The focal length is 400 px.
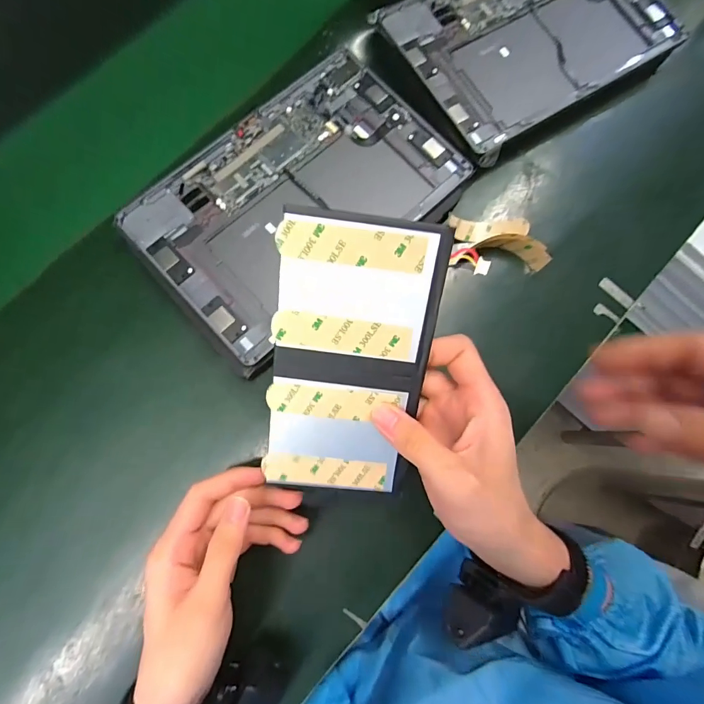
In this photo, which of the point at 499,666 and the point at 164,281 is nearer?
the point at 499,666

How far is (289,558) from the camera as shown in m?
0.32

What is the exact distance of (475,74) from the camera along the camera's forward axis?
368mm

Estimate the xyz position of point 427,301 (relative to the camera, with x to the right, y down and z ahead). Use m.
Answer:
(0.042, -0.028, 0.226)

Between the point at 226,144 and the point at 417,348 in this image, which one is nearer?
the point at 417,348

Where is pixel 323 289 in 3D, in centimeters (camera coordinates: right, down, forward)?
(-1.6, -3.5, 22.2)

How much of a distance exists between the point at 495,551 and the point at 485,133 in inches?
13.06

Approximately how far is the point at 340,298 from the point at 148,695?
247 mm

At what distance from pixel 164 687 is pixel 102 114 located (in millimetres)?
475

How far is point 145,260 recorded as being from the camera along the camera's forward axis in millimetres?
320

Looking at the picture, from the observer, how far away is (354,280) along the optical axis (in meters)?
0.22

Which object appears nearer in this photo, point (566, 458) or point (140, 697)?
point (140, 697)

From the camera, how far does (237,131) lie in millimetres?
342

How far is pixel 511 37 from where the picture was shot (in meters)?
0.38

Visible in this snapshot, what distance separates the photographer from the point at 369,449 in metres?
0.26

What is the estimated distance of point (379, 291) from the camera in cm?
22.3

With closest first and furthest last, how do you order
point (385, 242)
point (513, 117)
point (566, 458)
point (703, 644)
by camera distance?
point (385, 242) < point (703, 644) < point (513, 117) < point (566, 458)

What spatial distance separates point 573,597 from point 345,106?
1.348ft

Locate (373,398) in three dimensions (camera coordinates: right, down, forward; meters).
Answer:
(0.013, 0.028, 0.245)

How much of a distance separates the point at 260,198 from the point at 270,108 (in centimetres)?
8.5

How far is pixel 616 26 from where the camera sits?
385 mm

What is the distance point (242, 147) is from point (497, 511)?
0.34 meters

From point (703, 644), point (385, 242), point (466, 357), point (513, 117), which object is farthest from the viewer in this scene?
point (513, 117)
